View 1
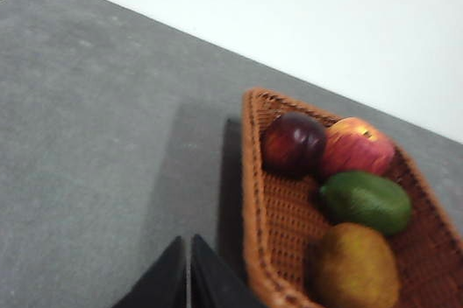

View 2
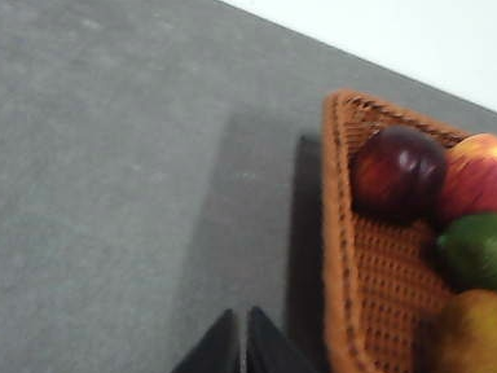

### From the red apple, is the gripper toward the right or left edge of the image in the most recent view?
Left.

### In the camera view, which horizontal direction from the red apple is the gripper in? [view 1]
Left.

